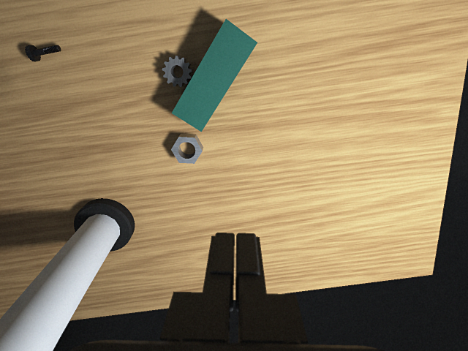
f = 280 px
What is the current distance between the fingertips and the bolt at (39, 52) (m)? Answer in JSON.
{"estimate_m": 0.370}
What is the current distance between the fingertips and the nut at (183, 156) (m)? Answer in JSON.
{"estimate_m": 0.274}
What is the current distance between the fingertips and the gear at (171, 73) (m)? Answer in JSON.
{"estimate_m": 0.282}
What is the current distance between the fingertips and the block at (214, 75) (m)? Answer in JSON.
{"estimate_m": 0.246}
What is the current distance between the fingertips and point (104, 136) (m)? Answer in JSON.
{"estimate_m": 0.331}
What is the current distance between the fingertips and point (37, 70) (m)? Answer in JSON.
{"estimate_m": 0.385}
